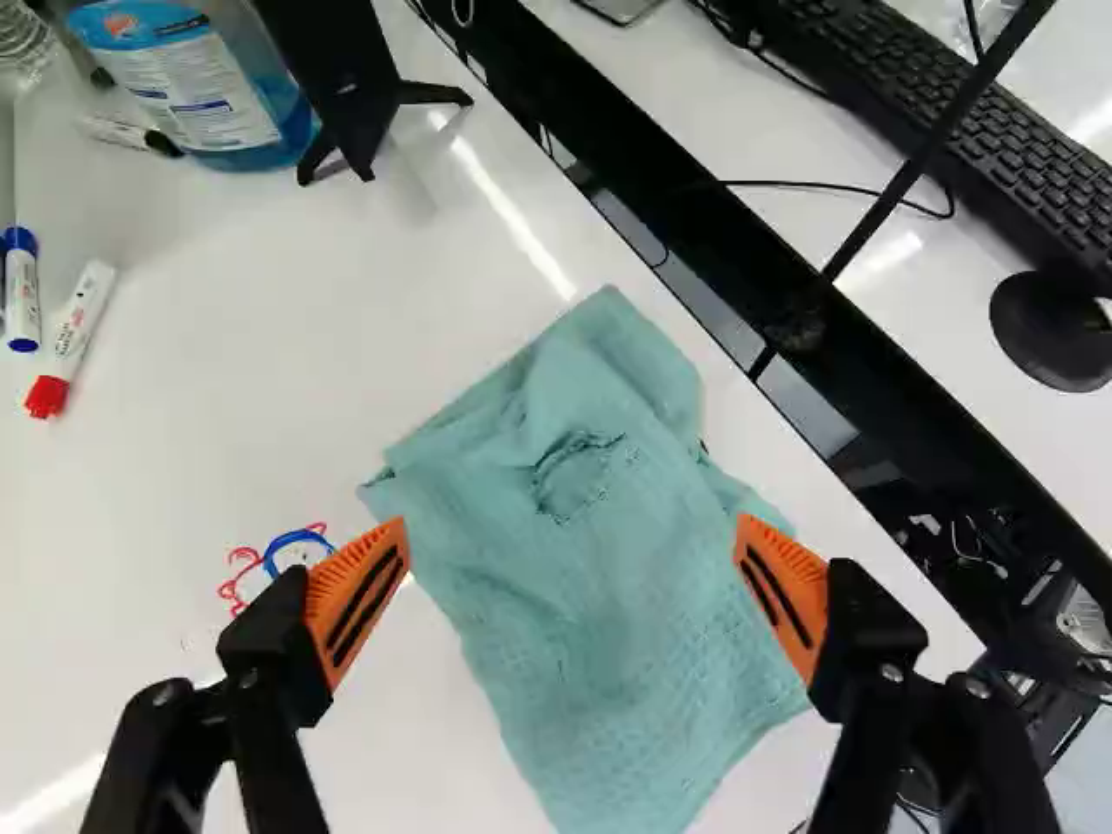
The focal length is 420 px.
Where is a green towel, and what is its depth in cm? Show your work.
Pixel: (608, 645)
Edges: (487, 374), (729, 770)
Span in pixels = √((729 − 487)² + (770 − 374)²) = 464 px
Physical span ≈ 24.6 cm
Depth = focal length × physical span ÷ span in pixels = 420 × 24.6 ÷ 464 = 22.3 cm
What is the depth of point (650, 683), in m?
0.202
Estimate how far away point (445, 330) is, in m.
0.287
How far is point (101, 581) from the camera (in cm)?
24.5
